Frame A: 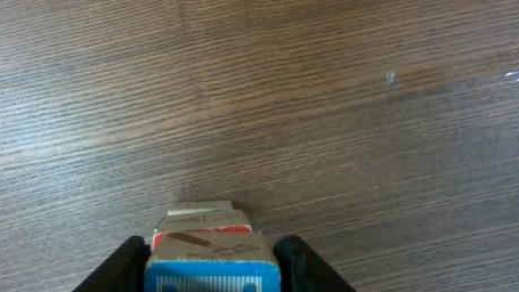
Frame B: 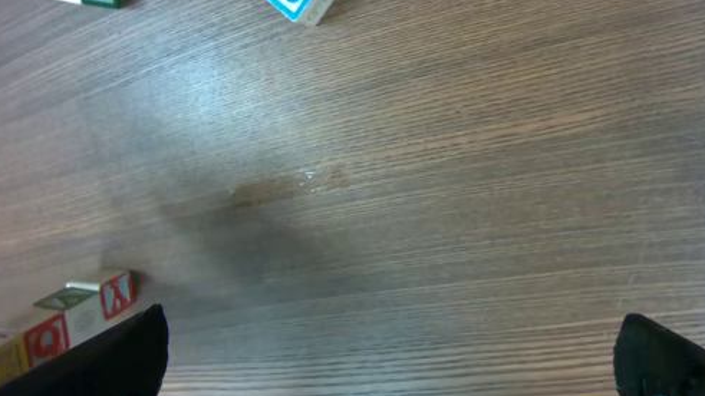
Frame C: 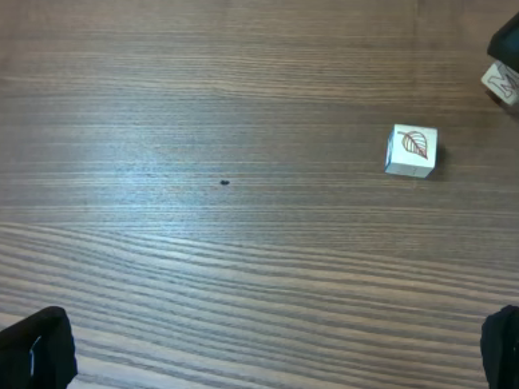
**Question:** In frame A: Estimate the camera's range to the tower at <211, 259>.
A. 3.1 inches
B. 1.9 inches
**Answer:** A.

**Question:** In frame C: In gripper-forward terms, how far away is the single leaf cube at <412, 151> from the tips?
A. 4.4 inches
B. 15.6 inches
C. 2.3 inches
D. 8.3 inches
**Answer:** D.

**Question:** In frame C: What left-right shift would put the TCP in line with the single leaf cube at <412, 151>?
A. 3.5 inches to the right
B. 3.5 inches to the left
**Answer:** A.

